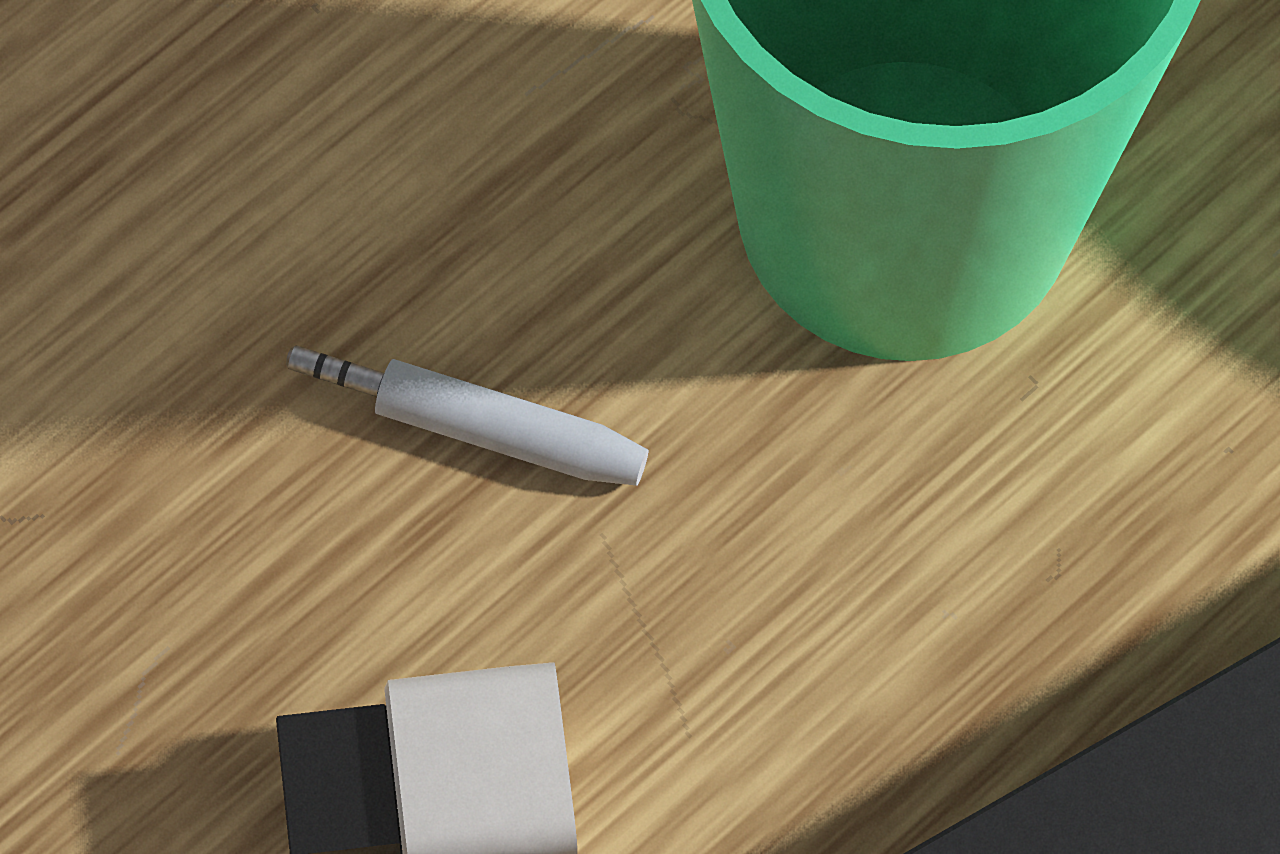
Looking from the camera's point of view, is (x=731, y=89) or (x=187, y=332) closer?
(x=731, y=89)

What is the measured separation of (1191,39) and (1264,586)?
0.083 metres

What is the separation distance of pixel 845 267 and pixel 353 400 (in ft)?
0.247

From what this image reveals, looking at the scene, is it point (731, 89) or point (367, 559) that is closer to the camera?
point (731, 89)

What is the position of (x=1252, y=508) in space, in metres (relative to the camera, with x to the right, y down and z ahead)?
(0.084, 0.011, 0.698)

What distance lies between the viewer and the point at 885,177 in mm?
633

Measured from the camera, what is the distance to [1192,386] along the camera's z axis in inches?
27.76

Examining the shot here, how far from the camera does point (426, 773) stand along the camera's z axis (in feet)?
2.175

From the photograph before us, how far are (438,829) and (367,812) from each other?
0.40 inches

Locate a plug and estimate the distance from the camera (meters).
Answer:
[433,769], 0.663 meters

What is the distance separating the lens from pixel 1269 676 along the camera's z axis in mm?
660

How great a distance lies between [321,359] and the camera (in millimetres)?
699

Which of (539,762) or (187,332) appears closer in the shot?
(539,762)

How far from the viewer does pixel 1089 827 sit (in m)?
0.652

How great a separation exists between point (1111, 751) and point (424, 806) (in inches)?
3.51

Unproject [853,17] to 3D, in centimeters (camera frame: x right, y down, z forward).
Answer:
(3.0, -5.7, 70.7)

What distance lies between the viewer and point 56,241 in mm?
712

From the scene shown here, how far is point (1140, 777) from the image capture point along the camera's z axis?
65.4 cm
